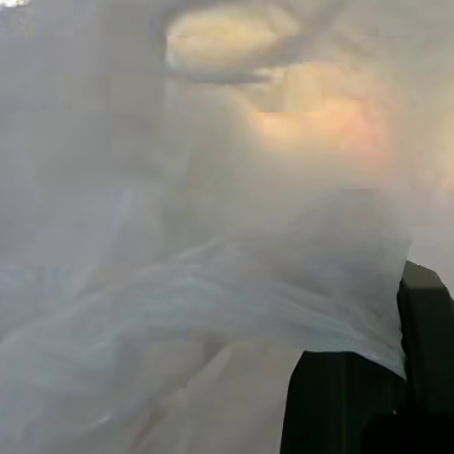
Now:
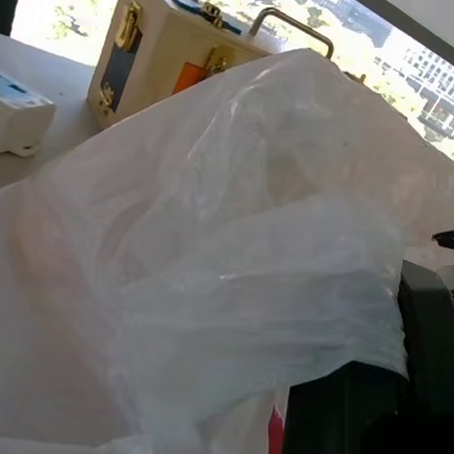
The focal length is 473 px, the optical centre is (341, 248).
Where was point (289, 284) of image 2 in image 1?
moved
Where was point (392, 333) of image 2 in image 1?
on the gripper
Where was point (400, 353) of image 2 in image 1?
on the gripper
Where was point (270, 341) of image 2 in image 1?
moved
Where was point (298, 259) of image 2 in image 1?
moved
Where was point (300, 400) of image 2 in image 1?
on the gripper
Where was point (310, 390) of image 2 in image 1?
on the gripper
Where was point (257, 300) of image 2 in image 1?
moved
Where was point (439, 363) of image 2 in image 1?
on the gripper
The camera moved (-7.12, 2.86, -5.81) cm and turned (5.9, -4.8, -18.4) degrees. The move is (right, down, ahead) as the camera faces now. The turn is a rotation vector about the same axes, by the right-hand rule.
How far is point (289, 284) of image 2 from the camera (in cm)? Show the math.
Same point in image 1: it moved, so can't triangulate
Estimated depth ≈ 7.0 cm
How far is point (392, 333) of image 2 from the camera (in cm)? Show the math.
Same point in image 1: it moves with the camera, so can't triangulate
Estimated depth ≈ 6.6 cm
